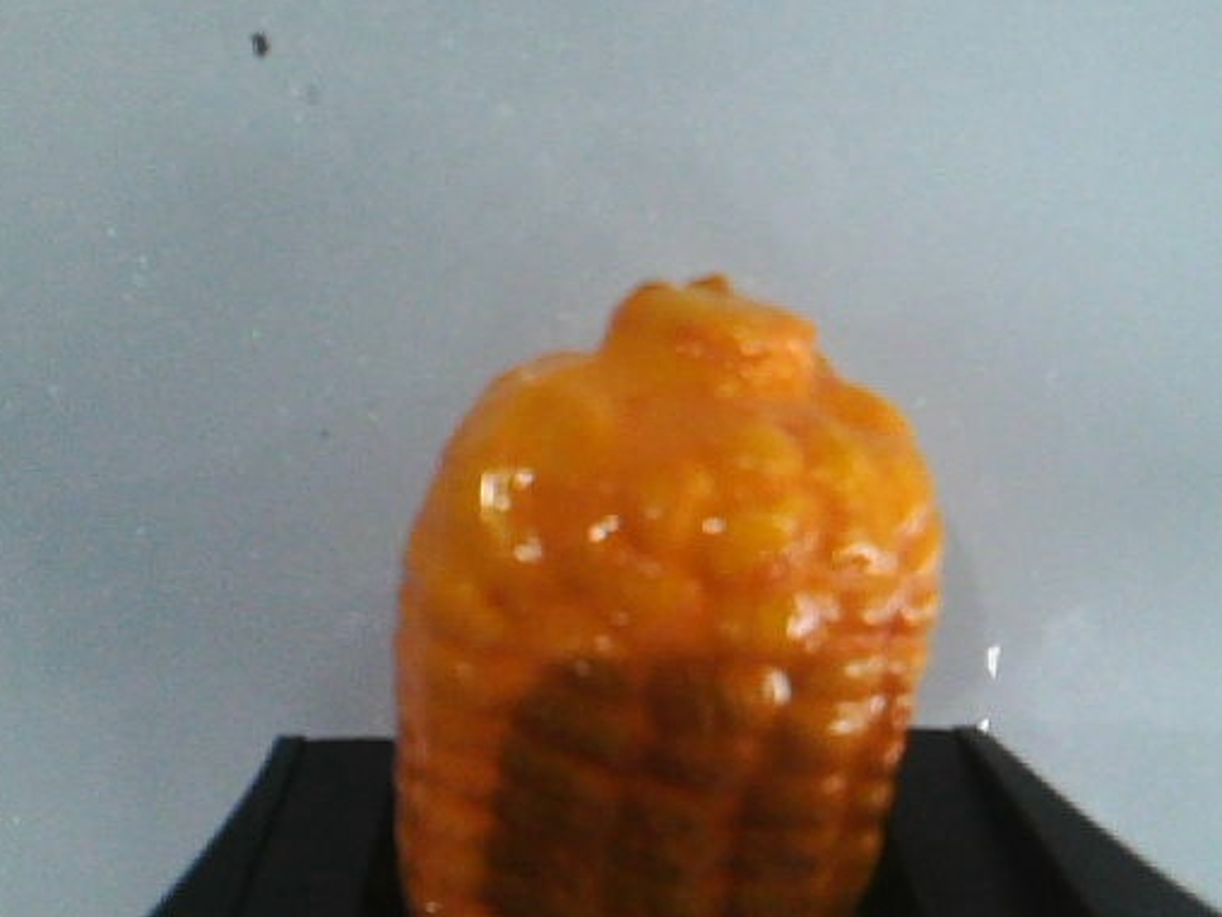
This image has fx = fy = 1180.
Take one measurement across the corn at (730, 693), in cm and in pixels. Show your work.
Actual span ≈ 3.9 cm
Edge pixels: (400, 693), (912, 693)
Span in the image = 912 - 400 = 512 px
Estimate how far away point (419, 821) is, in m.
0.091
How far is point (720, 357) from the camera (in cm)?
8.7
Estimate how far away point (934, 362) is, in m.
0.121
